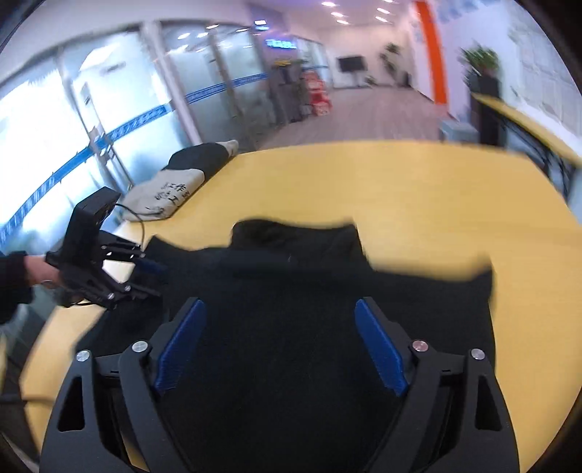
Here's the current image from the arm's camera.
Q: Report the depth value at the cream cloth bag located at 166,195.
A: 59.2 cm
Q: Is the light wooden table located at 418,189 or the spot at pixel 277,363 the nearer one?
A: the spot at pixel 277,363
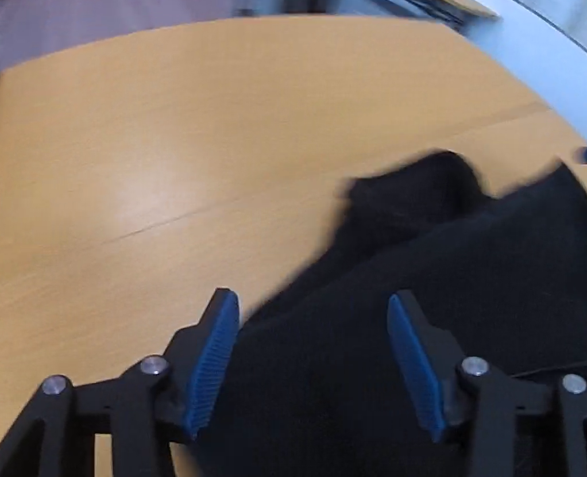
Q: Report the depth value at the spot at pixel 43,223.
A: 24.6 cm
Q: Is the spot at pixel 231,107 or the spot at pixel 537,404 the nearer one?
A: the spot at pixel 537,404
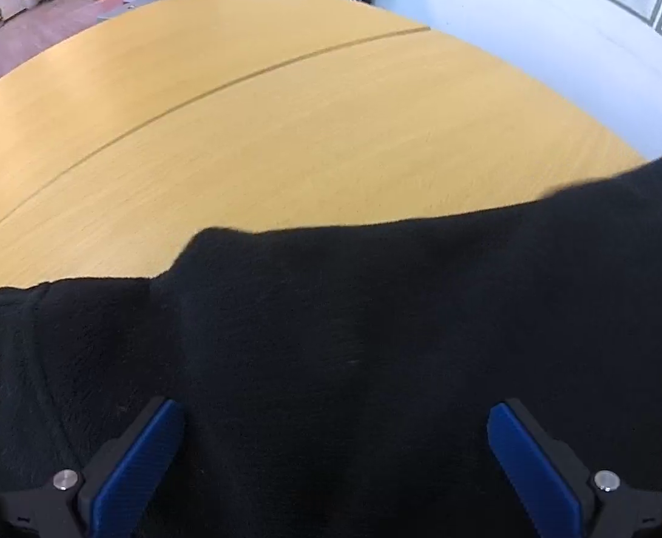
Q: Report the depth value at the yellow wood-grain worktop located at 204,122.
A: 21.2 cm
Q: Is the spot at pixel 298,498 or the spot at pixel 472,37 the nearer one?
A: the spot at pixel 298,498
